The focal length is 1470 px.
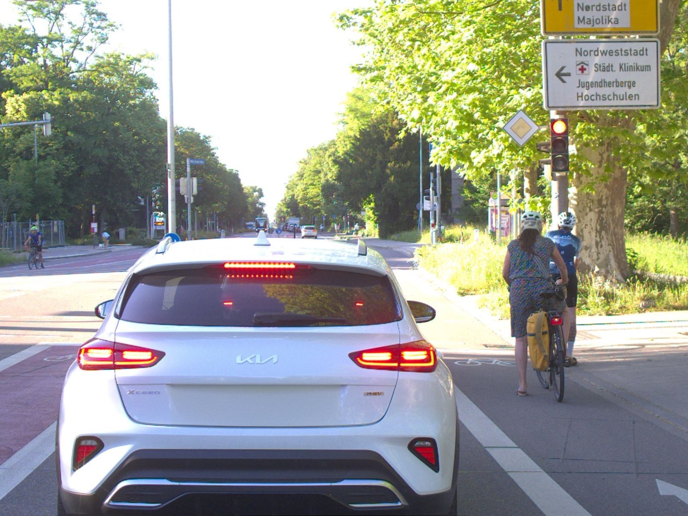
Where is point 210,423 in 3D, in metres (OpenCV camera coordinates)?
(-0.55, 0.68, 6.10)

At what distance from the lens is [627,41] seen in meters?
22.3

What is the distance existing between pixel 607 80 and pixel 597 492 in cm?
1412

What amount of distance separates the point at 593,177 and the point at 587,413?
44.6 ft

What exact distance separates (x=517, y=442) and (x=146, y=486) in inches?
208

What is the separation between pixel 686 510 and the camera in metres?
8.31

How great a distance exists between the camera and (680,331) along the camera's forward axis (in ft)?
67.0

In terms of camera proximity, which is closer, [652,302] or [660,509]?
[660,509]

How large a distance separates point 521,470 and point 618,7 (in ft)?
45.7

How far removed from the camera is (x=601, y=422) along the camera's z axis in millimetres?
11979

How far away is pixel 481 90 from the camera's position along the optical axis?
24.1 meters

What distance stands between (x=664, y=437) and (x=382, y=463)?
5.64m

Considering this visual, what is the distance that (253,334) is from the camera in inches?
242

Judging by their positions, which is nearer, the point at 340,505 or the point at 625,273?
the point at 340,505

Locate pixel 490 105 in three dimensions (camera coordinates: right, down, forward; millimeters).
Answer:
(2342, -2405, 23512)

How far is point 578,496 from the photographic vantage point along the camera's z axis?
8.76m

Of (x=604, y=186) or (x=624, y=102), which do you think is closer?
(x=624, y=102)

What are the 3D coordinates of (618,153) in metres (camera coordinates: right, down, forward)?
(4.79, -1.80, 25.74)

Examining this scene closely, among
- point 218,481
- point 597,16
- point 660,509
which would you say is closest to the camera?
point 218,481

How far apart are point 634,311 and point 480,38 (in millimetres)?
5250

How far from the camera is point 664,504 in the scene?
8.53 m

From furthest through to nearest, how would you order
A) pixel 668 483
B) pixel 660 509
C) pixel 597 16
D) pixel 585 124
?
pixel 585 124
pixel 597 16
pixel 668 483
pixel 660 509

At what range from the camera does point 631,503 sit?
27.9 ft
